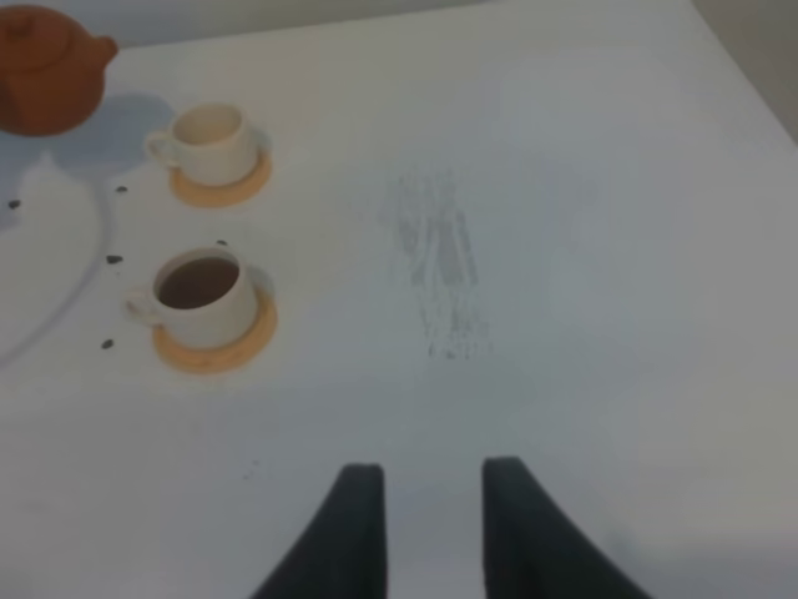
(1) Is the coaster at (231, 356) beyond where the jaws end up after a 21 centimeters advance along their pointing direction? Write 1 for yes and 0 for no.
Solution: 1
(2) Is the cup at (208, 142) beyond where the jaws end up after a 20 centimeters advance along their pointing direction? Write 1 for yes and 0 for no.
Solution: 1
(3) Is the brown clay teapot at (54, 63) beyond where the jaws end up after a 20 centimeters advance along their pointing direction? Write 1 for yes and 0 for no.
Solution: 1
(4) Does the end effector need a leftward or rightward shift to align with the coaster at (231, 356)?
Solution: Left
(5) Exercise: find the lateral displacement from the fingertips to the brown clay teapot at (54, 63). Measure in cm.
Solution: Left 19.8 centimeters
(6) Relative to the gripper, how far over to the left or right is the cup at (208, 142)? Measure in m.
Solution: Left 0.133 meters
